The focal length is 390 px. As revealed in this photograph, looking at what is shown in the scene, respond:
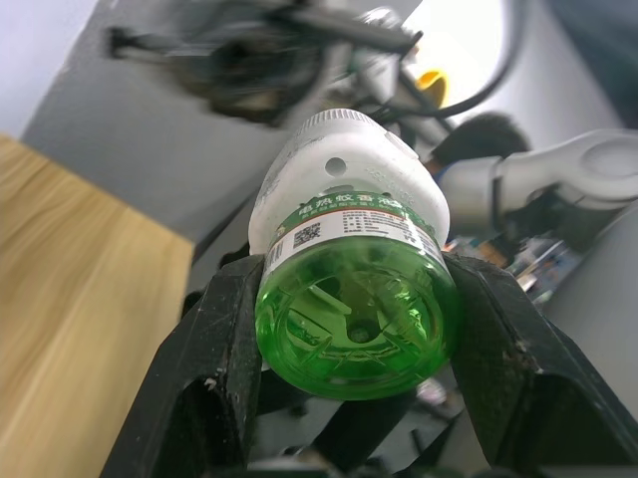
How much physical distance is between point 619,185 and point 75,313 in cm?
43.8

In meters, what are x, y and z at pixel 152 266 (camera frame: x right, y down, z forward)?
(-0.201, 0.036, 0.479)

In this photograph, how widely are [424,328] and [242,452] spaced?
0.04m

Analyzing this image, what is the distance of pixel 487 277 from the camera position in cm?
7.7

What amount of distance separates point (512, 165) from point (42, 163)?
0.51 m

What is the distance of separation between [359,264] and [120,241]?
466mm

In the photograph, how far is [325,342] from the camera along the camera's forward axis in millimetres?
83

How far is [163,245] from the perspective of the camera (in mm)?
527

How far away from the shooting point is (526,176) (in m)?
0.29

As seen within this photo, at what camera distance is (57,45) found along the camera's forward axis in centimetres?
53.6

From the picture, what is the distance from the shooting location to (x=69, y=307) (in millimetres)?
357

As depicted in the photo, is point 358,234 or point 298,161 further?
point 298,161

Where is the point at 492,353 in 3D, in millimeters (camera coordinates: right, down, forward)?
(30, 20, 67)

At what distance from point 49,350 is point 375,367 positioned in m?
0.33

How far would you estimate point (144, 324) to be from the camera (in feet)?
1.32

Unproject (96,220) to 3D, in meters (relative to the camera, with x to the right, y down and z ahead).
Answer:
(-0.263, -0.019, 0.468)

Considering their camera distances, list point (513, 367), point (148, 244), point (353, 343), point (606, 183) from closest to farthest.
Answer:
point (513, 367) → point (353, 343) → point (606, 183) → point (148, 244)

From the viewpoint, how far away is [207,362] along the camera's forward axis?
2.38 inches

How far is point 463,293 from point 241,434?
49 millimetres

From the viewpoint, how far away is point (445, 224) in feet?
0.37

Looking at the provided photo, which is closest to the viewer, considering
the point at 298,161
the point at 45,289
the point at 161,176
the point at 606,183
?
the point at 298,161

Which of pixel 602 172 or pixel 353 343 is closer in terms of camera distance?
pixel 353 343

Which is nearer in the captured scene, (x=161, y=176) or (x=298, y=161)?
(x=298, y=161)
